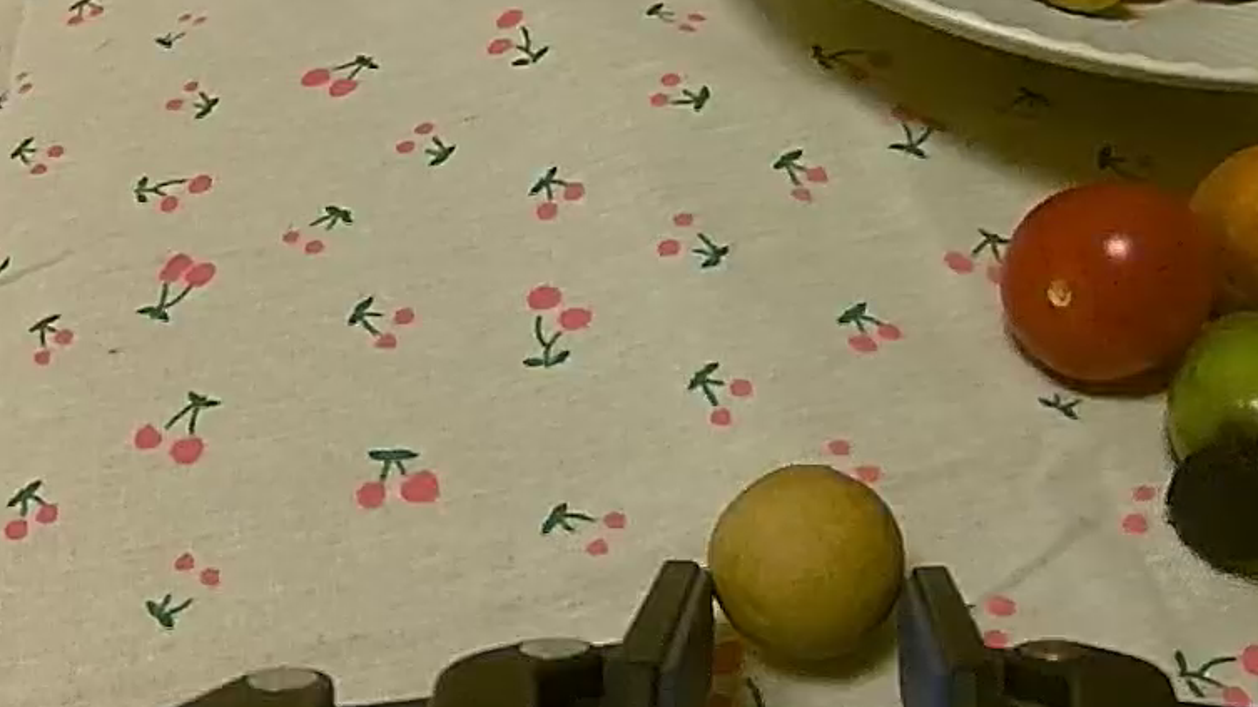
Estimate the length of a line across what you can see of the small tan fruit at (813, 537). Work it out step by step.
Physical span ≈ 2.8 cm
Edges: (775, 665), (835, 468)
Span in the image = √((835 − 775)² + (665 − 468)²) = 206 px
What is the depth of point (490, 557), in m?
0.185
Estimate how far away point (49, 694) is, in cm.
16.0
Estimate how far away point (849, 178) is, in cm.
24.4
